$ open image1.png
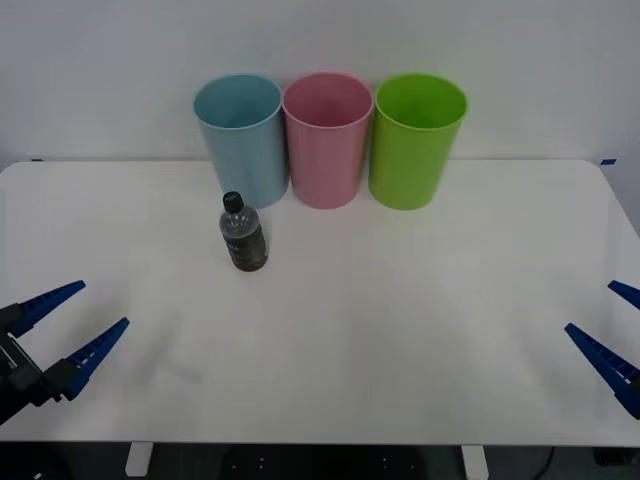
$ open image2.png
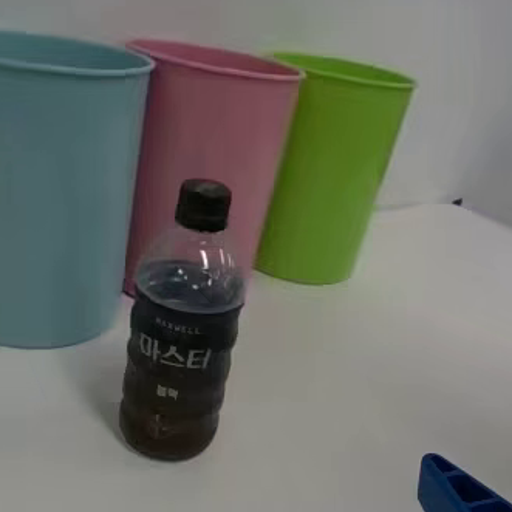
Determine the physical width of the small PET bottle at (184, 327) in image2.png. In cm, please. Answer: 7
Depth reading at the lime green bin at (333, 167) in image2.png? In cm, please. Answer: 62
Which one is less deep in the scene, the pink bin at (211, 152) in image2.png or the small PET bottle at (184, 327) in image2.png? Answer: small PET bottle
